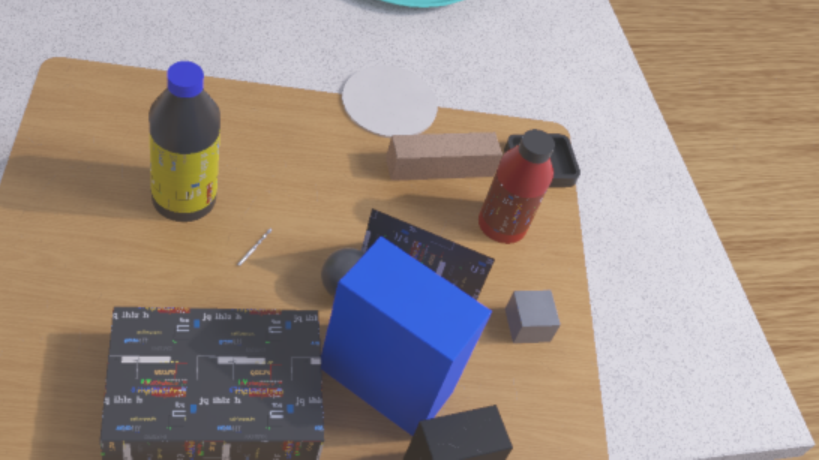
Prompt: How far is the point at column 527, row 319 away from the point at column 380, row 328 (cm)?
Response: 18.4cm

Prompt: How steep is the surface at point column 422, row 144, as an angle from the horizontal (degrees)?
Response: 0 deg

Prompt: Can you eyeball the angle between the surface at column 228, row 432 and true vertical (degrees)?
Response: 89 deg

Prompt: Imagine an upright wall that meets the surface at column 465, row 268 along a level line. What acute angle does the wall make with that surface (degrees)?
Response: 0 deg

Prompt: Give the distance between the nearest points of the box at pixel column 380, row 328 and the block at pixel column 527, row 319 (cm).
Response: 7.9cm

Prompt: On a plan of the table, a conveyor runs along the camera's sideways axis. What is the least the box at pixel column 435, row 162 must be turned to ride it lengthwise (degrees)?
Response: 11 deg

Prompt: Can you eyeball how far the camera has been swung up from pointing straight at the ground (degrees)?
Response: 37 deg

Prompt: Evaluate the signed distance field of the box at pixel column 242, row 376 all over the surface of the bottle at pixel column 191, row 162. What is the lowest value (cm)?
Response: 11.9cm

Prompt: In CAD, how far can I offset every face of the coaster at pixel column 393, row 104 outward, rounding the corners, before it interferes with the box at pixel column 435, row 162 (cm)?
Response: 2.6cm

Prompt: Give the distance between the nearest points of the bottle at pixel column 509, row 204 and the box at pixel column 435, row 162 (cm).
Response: 3.3cm

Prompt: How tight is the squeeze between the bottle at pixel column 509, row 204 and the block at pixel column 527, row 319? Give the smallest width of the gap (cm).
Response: 7.3cm

